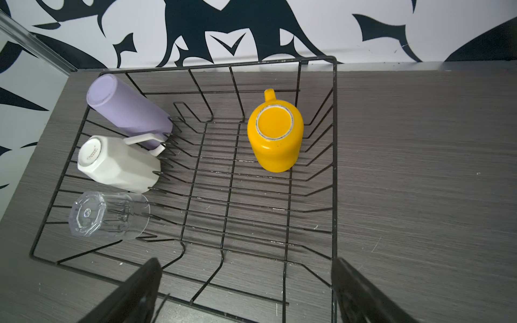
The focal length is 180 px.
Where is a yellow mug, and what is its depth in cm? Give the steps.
Pixel: (275, 122)
Endpoints: (249, 118), (300, 147)
Apparent size = √((300 - 249)² + (147 - 118)²) = 59 px
True size ≈ 8.1 cm
Distance from the camera = focal length × true size / apparent size = 180 × 8.1 / 59 = 24.7 cm
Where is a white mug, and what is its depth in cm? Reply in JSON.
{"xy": [114, 162], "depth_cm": 28.1}
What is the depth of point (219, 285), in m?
0.32
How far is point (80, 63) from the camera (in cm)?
56.4
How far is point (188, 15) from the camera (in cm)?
38.3
